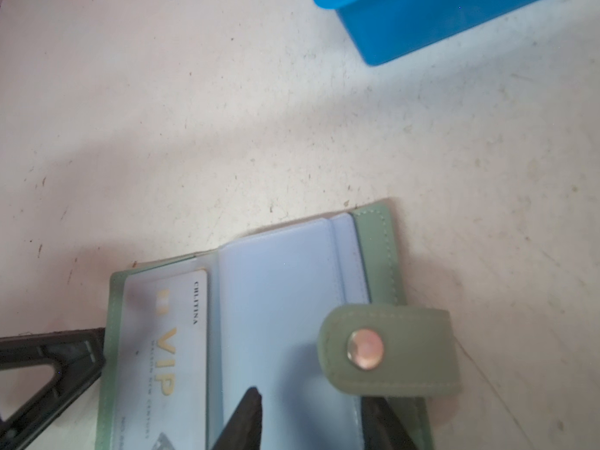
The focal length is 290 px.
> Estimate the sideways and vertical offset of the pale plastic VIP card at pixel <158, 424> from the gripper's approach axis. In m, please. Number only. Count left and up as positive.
[0.06, -0.04]
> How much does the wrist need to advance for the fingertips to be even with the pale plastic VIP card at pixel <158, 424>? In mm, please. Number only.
19
